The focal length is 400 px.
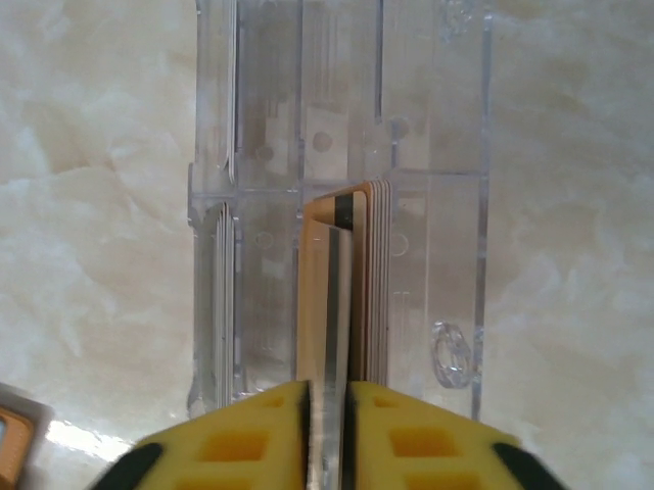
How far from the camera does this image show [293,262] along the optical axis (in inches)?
7.64

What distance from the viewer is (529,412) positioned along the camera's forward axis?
196mm

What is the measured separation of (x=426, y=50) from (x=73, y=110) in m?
0.174

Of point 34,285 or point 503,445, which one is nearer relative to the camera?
point 503,445

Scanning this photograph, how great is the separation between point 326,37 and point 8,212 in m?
0.178

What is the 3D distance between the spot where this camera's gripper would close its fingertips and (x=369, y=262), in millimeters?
33

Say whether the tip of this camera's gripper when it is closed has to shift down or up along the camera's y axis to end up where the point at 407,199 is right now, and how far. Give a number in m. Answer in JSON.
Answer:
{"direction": "up", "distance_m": 0.059}

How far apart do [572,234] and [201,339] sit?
187 mm

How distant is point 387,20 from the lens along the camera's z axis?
0.624 ft

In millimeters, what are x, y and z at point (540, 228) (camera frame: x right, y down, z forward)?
(103, -10, 193)

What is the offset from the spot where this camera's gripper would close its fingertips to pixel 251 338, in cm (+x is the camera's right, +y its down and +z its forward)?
(-3.7, 0.8, 10.2)

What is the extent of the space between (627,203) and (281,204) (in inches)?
6.57

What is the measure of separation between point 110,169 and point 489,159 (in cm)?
18.4

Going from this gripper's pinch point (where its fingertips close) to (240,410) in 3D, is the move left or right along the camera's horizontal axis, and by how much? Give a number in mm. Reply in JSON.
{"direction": "left", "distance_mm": 17}

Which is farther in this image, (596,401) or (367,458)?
(596,401)

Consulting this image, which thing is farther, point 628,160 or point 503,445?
point 628,160

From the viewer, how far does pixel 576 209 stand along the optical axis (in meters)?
0.192

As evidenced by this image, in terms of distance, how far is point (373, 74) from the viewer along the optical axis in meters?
0.191

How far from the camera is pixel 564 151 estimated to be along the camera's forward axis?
0.628 ft

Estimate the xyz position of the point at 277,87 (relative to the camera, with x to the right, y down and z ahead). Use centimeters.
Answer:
(-2.4, -7.8, 19.2)

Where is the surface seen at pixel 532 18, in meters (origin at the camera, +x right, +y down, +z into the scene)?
(0.098, -0.110, 0.189)

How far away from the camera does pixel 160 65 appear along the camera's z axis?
0.634ft

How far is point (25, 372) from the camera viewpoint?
7.83 inches

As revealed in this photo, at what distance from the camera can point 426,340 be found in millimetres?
195

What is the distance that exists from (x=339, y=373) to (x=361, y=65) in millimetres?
156
